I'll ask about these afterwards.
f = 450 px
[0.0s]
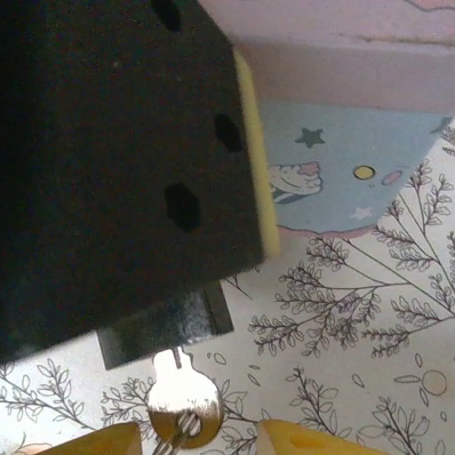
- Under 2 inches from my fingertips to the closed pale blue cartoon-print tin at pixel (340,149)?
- No
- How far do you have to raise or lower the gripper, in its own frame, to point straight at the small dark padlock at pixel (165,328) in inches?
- Up by 1.0 inches
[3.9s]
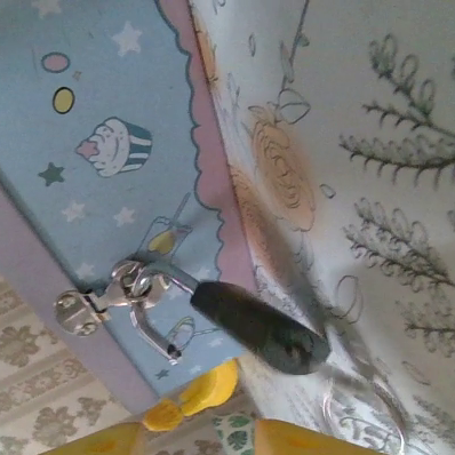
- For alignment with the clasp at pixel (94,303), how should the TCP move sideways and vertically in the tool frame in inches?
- Left by 1.3 inches and up by 0.1 inches
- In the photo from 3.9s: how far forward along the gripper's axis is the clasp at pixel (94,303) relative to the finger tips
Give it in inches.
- 2.3 inches
